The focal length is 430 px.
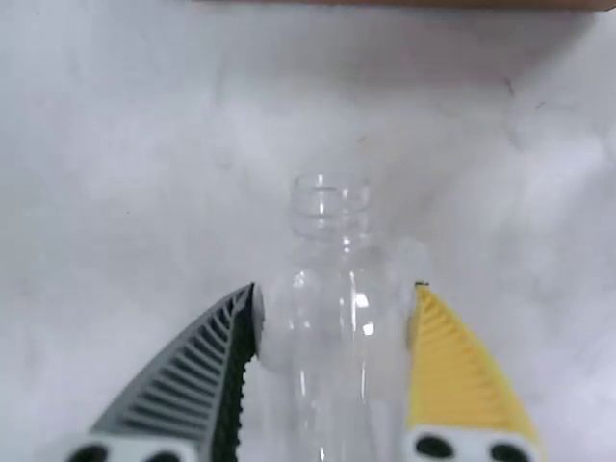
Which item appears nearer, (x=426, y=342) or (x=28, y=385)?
(x=426, y=342)

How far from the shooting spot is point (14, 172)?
0.528 ft

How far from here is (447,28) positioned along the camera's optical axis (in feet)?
0.520

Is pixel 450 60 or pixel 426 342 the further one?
pixel 450 60

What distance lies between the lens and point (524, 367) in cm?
17.3

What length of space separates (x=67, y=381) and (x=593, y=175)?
217 millimetres

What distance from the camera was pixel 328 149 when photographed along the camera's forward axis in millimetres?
161

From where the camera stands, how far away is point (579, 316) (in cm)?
17.3

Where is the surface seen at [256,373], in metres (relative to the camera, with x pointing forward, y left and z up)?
(0.170, 0.021, -0.055)

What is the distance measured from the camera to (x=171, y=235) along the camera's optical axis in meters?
0.164

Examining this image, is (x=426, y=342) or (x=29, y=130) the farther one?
(x=29, y=130)

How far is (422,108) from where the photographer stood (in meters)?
0.161

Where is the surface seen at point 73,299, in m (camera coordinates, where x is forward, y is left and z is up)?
(0.166, 0.090, -0.026)

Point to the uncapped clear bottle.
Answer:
(328, 221)

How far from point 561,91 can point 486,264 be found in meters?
0.070

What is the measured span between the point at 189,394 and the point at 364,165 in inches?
4.11

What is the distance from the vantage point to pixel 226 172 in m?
0.161

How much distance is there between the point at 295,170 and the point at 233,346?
7.7 centimetres
